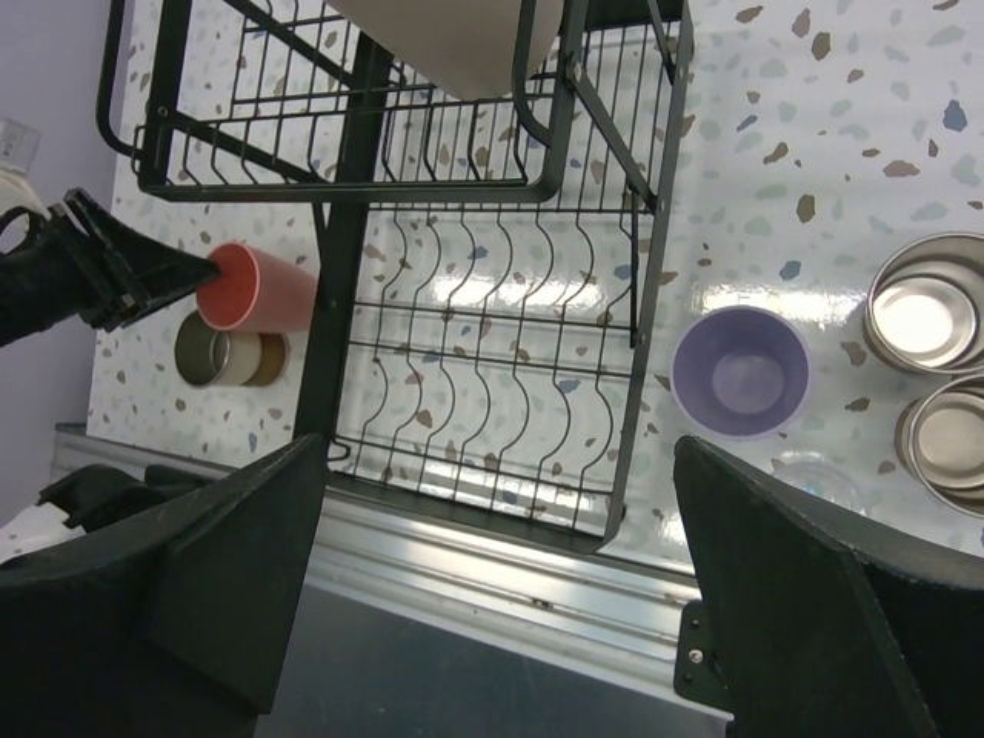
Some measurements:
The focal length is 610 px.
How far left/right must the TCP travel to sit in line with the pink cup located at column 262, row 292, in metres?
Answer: It comes to 0.206 m left.
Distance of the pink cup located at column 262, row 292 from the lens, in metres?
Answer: About 0.515 m.
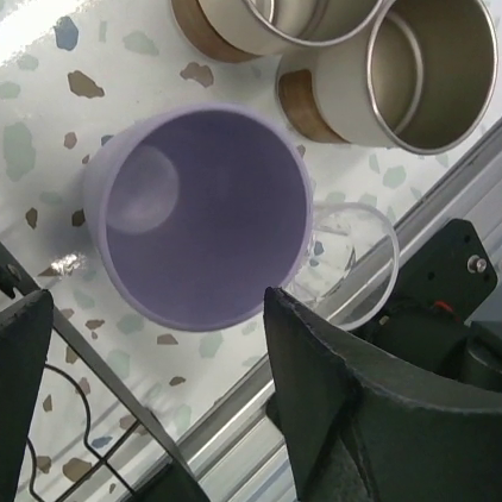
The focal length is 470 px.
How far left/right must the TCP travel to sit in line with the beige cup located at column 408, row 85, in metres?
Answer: It comes to 0.135 m right.
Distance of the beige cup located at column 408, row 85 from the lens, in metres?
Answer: About 0.258 m.
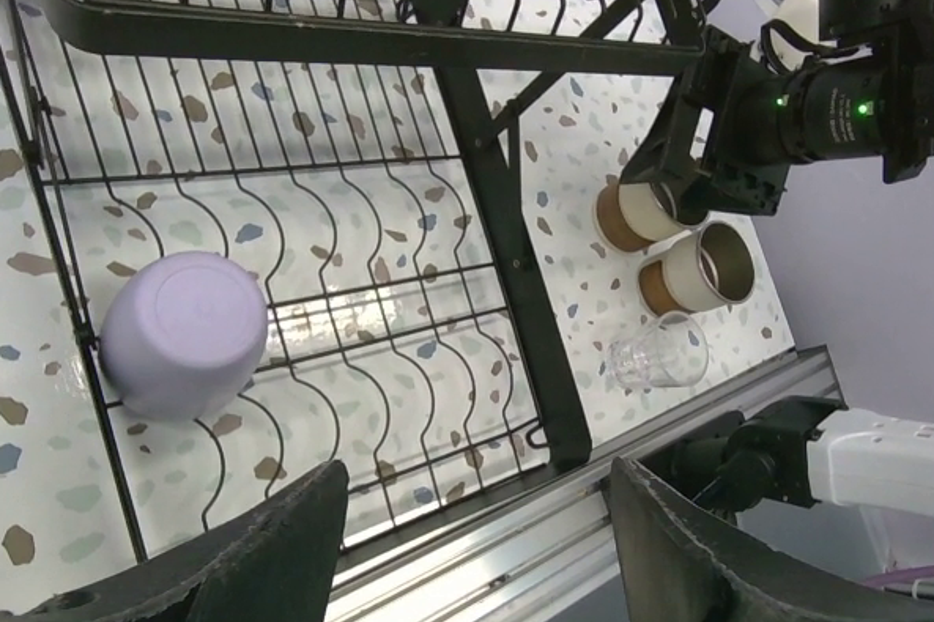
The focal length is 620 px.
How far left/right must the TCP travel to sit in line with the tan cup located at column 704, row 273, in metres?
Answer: It comes to 0.174 m right.
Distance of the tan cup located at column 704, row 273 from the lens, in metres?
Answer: About 0.526 m.
